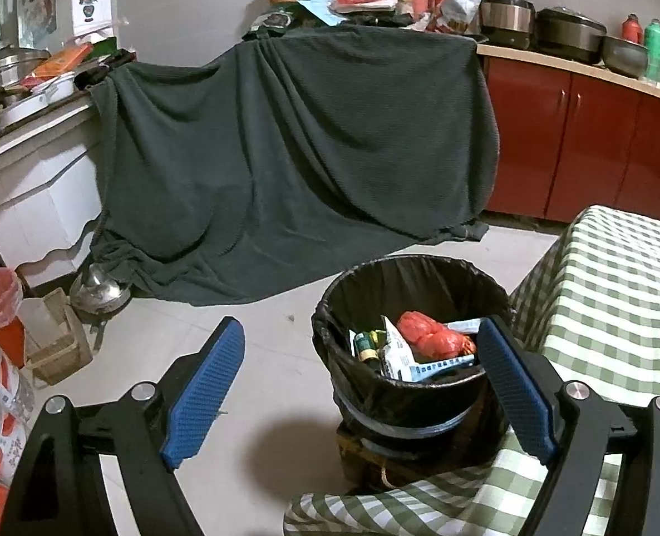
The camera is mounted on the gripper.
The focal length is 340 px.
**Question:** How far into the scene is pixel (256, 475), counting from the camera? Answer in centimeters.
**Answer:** 68.7 cm

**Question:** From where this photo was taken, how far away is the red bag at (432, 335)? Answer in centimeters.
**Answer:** 40.1 cm

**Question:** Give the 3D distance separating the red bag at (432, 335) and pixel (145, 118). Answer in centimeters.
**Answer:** 127.7 cm

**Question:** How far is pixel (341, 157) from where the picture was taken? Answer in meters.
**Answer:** 1.343 m

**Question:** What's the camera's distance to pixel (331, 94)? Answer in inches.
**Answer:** 48.0 in

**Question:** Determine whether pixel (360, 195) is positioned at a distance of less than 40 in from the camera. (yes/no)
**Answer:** no

